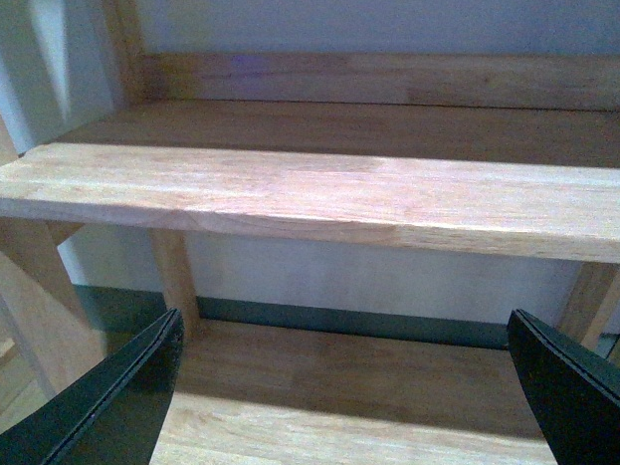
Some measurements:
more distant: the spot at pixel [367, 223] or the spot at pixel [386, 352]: the spot at pixel [386, 352]
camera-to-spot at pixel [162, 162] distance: 12.6 inches
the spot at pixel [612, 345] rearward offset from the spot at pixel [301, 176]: 10.9 inches
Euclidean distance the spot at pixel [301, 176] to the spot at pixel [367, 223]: 3.1 inches
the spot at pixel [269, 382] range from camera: 24.0 inches
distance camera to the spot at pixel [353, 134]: 14.9 inches
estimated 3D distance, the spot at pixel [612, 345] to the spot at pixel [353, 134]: 20.0 inches
